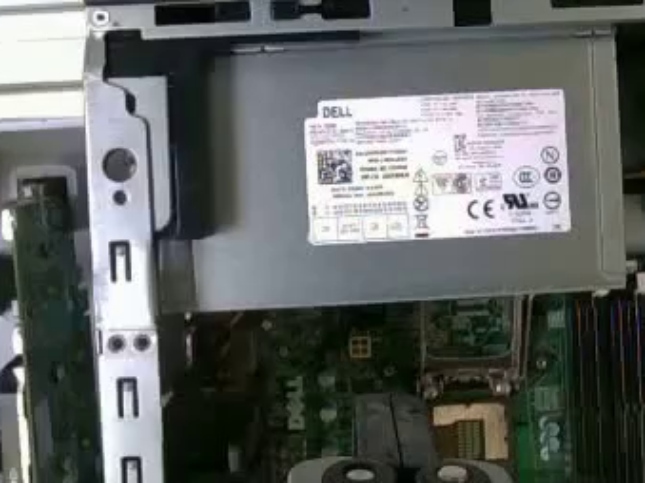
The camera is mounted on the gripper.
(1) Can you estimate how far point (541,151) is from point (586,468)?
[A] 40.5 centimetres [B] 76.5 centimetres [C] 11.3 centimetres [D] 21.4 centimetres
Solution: [D]
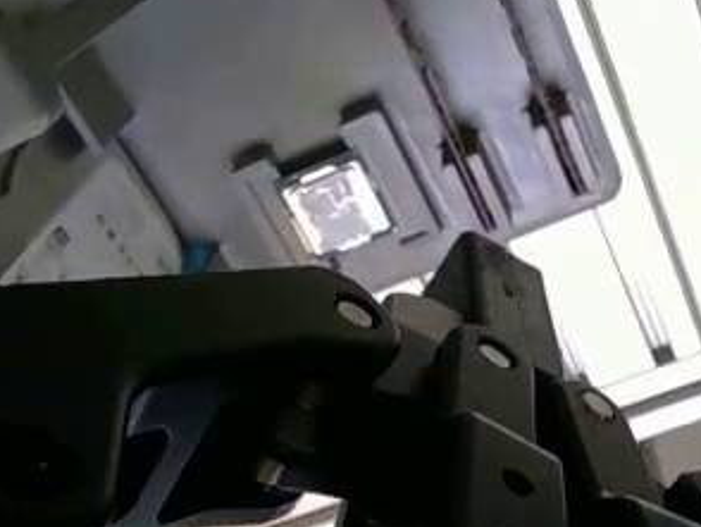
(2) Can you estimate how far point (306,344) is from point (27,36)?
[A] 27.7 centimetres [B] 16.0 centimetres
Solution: [B]
